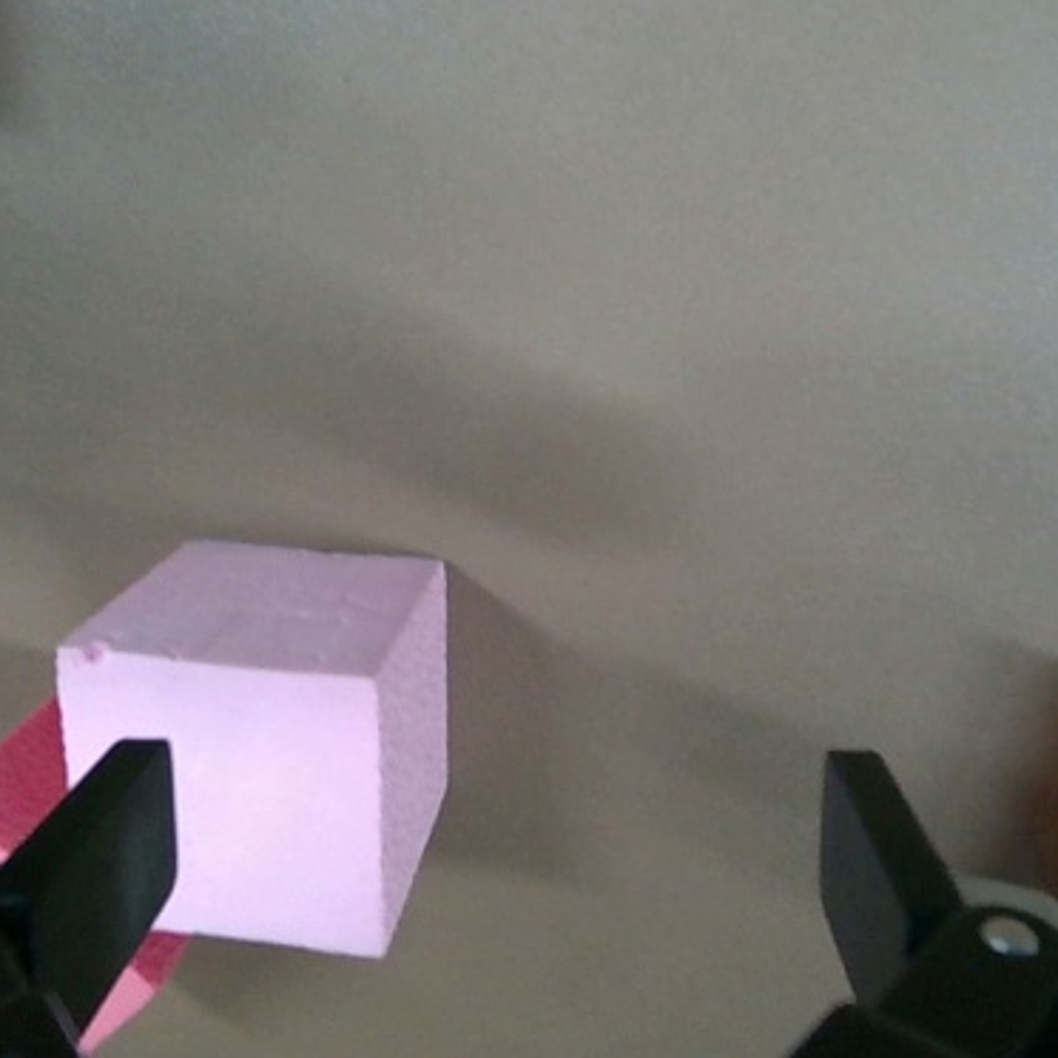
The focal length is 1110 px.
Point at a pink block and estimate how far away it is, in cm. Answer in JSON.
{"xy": [285, 664], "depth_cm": 20.5}
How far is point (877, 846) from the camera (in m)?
0.12
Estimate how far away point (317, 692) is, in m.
0.20
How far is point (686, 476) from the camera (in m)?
0.25
